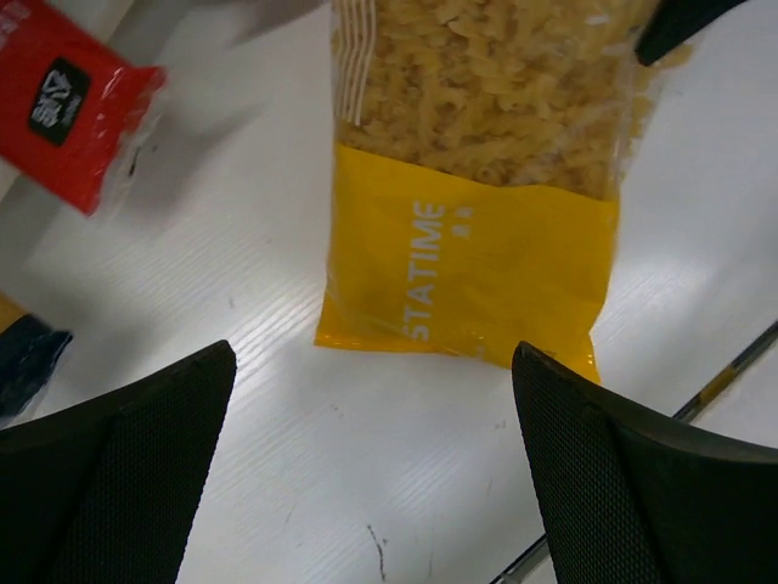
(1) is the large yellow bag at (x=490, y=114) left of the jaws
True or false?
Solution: false
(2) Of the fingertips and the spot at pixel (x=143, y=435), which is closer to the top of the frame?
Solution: the fingertips
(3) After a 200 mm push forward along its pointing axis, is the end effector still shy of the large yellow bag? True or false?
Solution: false
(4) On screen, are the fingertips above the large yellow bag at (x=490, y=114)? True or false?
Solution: false
